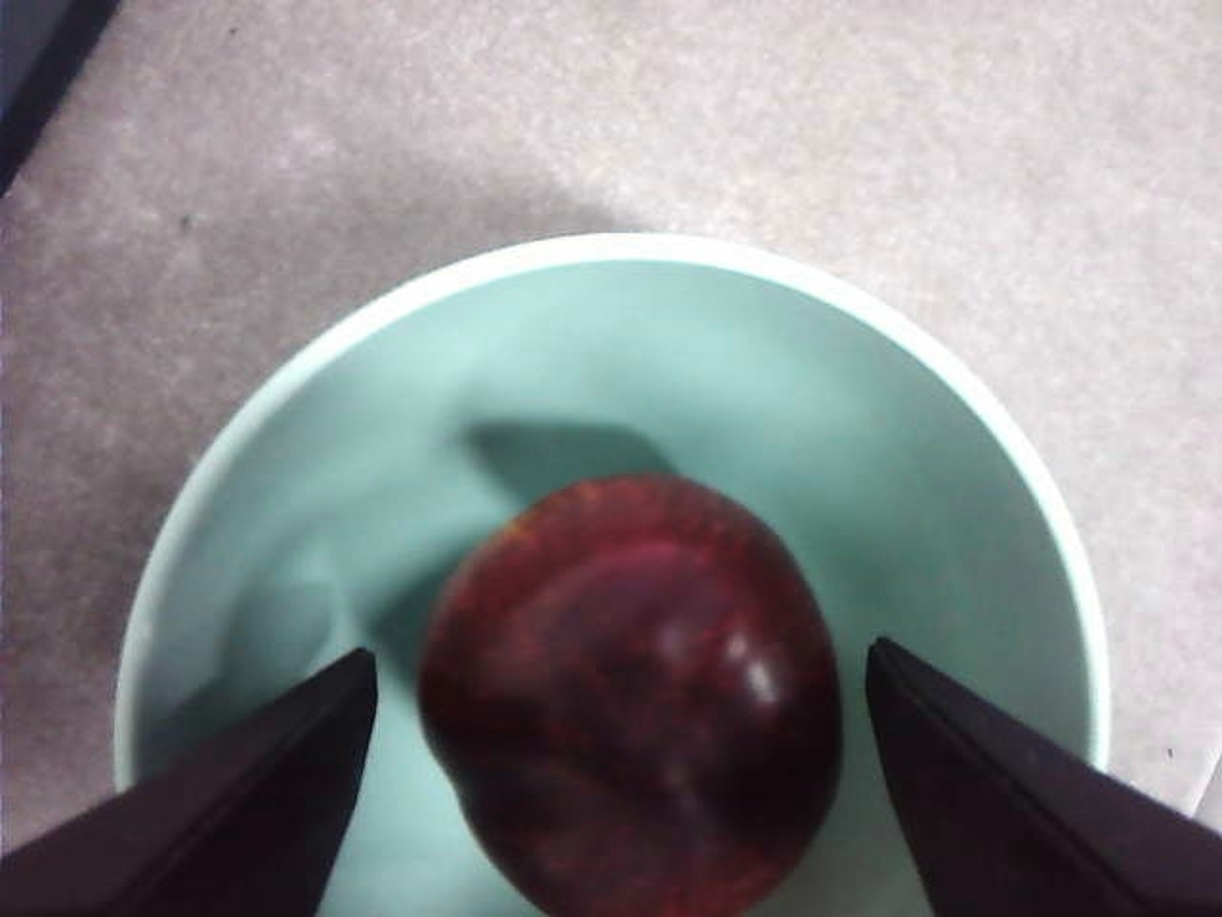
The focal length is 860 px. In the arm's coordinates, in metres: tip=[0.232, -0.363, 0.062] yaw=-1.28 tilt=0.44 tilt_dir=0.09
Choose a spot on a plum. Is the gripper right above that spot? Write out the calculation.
Plum: pixel (631, 700)
Spot straight below the gripper: (632, 668)
Offset right in the picture ~ -0.001 m
Offset up in the picture ~ -0.001 m
Picture right, in the arm's axes = (cos(yaw), sin(yaw)) = (cos(-1.28), sin(-1.28)) = (0.287, -0.958)
Picture up, in the arm's axes = (-sin(yaw), cos(yaw)) = (0.958, 0.287)
Move = offset right * picture right + offset up * picture up = -0.001 * (0.287, -0.958) + (-0.001) * (0.958, 0.287) = (-0.001, 0.001) m
Goal = tip + move = (0.232, -0.363) + (-0.001, 0.001) = (0.231, -0.362) m
Length of the move = sqrt((-0.001)**2 + 0.001**2) = 0.001 m
Lined up (within 0.02 m)? 0.001 < 0.02, so yes
